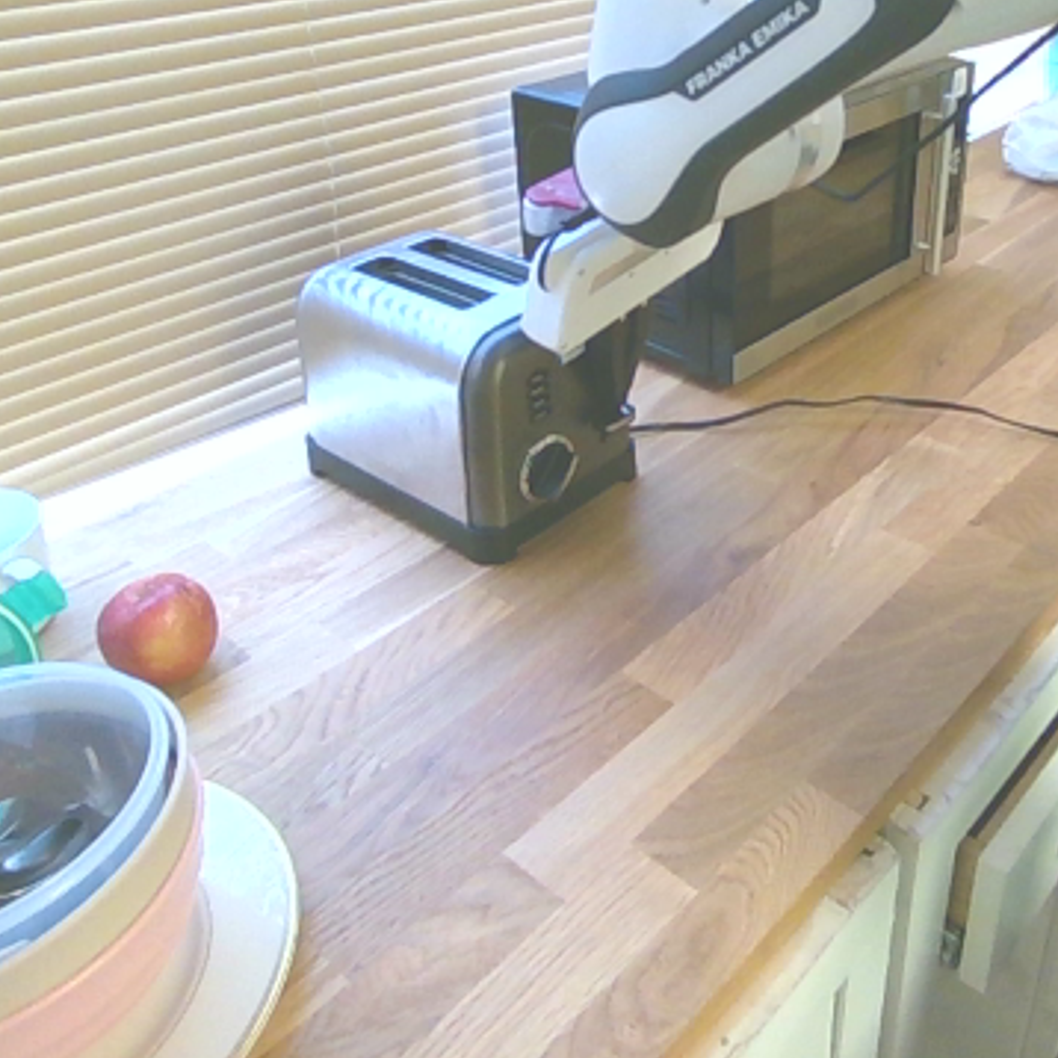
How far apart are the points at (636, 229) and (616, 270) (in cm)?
15.8
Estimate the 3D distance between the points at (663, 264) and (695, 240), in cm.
4.2
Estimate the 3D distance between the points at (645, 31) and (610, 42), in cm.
2.7
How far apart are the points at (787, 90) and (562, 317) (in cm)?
26.4
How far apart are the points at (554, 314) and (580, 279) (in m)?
0.030
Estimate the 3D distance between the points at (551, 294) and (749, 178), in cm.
17.4
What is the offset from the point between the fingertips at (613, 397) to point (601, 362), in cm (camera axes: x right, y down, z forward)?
-0.7, -2.8, -3.1
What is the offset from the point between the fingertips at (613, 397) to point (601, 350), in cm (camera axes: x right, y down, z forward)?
-0.6, -3.7, -4.0
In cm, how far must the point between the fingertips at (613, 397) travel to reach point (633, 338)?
6.2
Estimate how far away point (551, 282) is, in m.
0.780
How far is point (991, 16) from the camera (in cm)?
55.1
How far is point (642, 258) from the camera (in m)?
0.848
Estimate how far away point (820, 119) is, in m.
0.712
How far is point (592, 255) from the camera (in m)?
0.783
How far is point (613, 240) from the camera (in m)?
0.799
